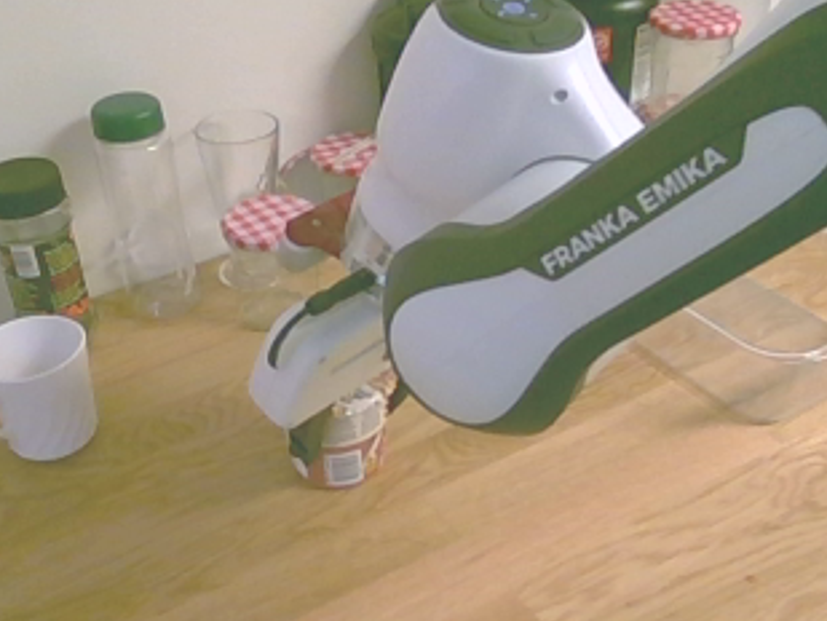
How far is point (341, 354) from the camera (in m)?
0.602
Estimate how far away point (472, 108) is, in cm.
48.3
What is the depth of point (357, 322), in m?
0.586
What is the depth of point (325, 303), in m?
0.567
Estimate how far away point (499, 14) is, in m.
0.480
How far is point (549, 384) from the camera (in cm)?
43.1
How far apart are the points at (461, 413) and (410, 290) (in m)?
0.058
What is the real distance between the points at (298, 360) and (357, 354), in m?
0.050
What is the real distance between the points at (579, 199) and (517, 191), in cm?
8.9
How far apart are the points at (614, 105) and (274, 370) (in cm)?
23.2
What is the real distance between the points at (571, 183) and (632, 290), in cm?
9.8
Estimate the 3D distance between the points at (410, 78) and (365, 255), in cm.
11.0
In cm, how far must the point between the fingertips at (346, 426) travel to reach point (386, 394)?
4.1
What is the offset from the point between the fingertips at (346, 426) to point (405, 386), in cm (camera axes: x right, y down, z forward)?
4.2, -2.9, -0.4
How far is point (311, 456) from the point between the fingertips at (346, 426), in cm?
5.2
